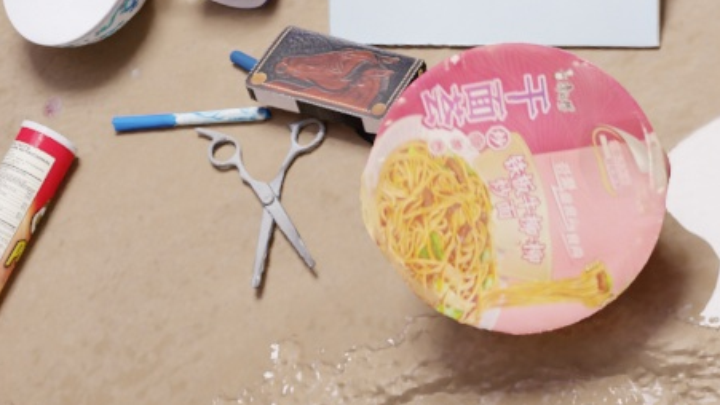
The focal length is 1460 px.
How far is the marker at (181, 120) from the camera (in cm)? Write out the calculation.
Edge pixels: (112, 125), (270, 113)
True size across the line of sight ~ 12.6 cm
Size in the image = sqrt((270 - 112)**2 + (125 - 113)**2) = 158 px
Distance = focal length * true size / size in the image = 1460 * 12.6 / 158 = 116.4 cm
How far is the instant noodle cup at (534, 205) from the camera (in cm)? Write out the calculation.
Edge pixels: (360, 187), (668, 187)
True size across the line of sight ~ 19.4 cm
Size in the image = 668 - 360 = 308 px
Distance = focal length * true size / size in the image = 1460 * 19.4 / 308 = 92.0 cm
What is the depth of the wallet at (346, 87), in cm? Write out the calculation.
Edge pixels: (258, 58), (399, 97)
True size across the line of sight ~ 11.0 cm
Size in the image = sqrt((399 - 258)**2 + (97 - 58)**2) = 146 px
Distance = focal length * true size / size in the image = 1460 * 11.0 / 146 = 110.0 cm
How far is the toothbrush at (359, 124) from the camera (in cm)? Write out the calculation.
Edge pixels: (229, 60), (371, 141)
True size across the line of sight ~ 12.5 cm
Size in the image = sqrt((371 - 229)**2 + (141 - 60)**2) = 163 px
Distance = focal length * true size / size in the image = 1460 * 12.5 / 163 = 112.0 cm
